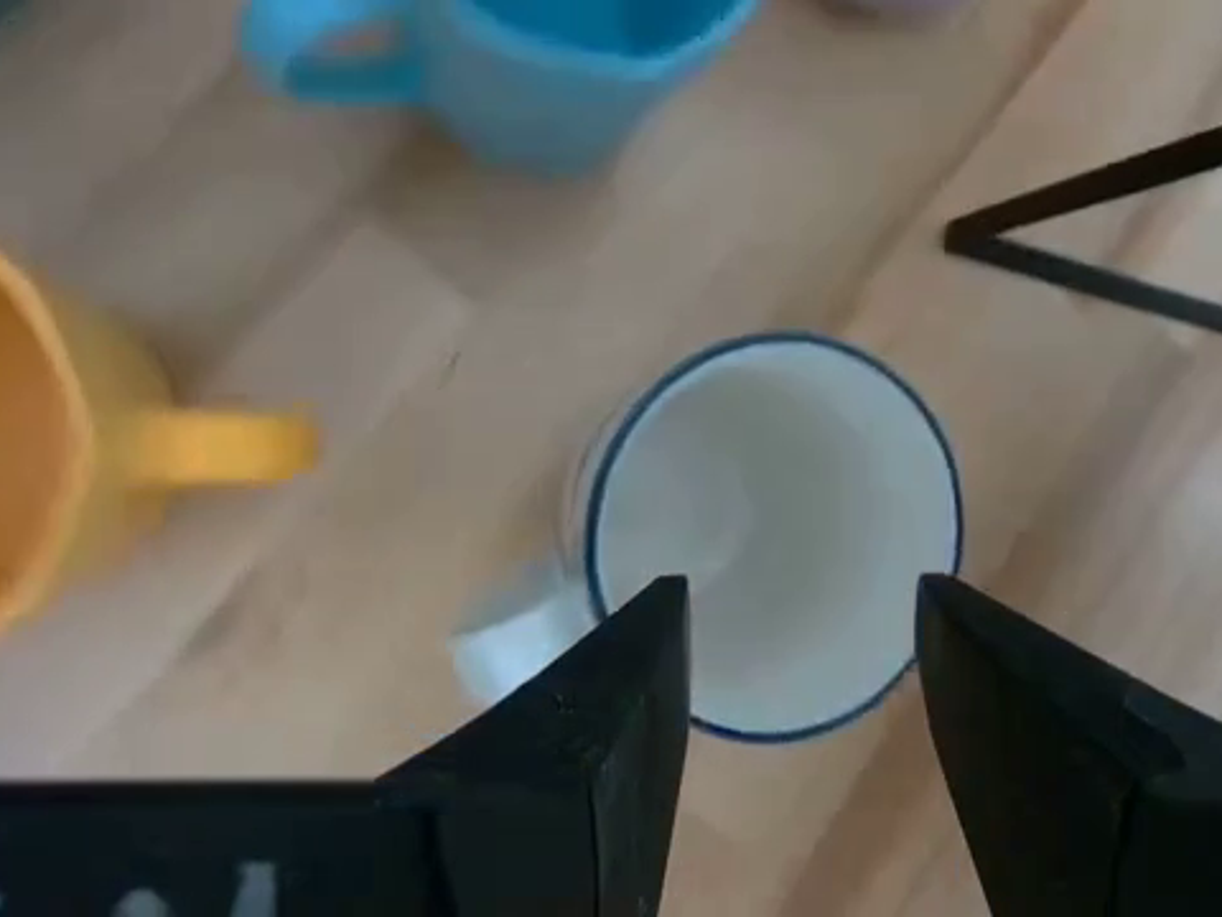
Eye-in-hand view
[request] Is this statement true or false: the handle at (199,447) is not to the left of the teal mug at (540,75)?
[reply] false
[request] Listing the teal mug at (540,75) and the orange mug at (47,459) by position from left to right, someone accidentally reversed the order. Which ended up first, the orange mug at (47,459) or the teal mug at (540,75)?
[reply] the teal mug
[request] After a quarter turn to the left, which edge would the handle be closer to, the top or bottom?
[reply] bottom
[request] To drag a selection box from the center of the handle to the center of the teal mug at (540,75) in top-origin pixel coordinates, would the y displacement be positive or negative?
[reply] negative
